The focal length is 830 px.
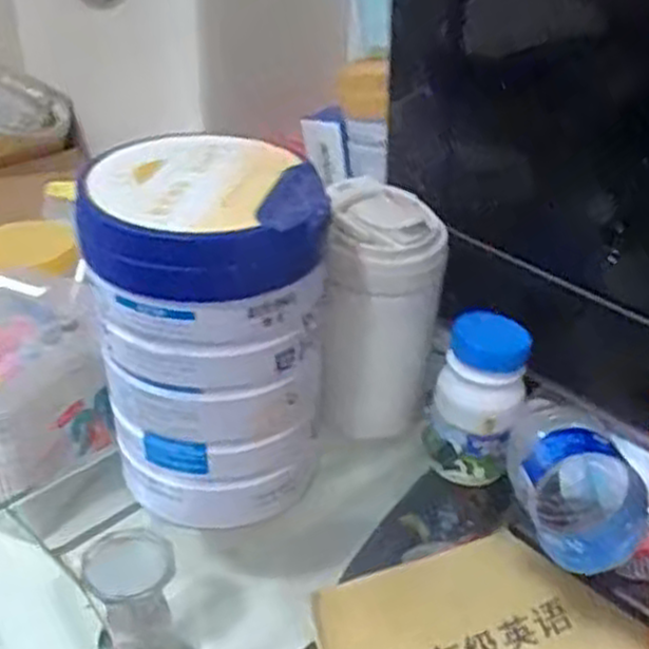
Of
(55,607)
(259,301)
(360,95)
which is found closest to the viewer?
(259,301)

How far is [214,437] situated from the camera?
18.04 inches

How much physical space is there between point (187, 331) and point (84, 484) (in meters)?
0.279

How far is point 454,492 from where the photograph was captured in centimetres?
59.6

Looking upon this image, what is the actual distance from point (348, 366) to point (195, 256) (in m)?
0.159

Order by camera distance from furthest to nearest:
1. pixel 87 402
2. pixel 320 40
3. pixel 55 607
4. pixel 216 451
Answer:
1. pixel 320 40
2. pixel 87 402
3. pixel 55 607
4. pixel 216 451

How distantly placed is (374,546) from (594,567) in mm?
199

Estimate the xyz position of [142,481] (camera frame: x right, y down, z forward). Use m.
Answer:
(-0.110, 0.096, 0.504)

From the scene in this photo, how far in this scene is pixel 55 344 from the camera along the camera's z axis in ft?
1.911

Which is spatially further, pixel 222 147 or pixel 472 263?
pixel 472 263

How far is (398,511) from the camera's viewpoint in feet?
1.925

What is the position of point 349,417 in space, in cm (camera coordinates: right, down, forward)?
(1.7, 6.2, 54.5)

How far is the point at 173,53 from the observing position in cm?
91.5

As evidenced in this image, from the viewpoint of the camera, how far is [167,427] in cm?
46.0

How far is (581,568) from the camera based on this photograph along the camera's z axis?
0.415 m

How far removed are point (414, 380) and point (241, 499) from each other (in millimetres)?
139

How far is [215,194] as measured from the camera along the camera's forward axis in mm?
433

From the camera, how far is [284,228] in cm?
41.5

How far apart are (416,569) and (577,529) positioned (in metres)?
0.127

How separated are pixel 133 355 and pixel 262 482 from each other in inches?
4.42

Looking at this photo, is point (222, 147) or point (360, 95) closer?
point (222, 147)

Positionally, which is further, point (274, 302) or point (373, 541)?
point (373, 541)

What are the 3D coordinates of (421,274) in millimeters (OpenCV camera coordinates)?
(58, -29, 501)
